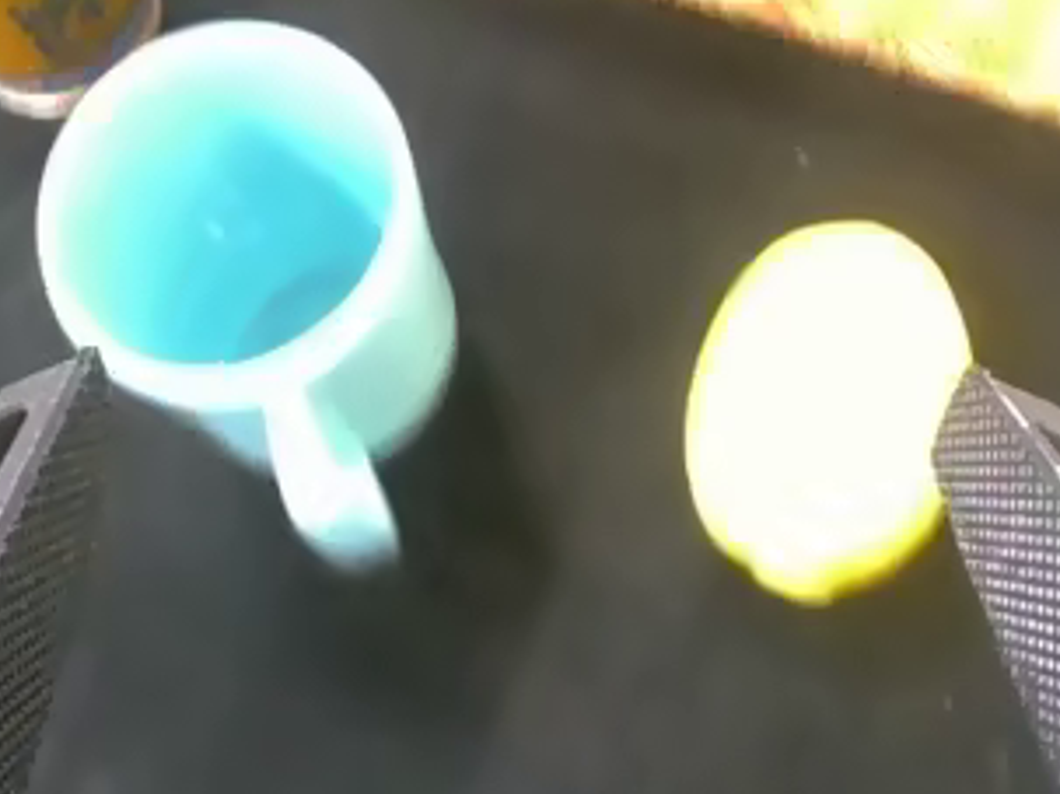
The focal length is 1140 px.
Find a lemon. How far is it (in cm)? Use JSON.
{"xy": [834, 358], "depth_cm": 25.0}
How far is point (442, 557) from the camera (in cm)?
29.7
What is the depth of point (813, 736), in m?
0.27
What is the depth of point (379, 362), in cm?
23.9
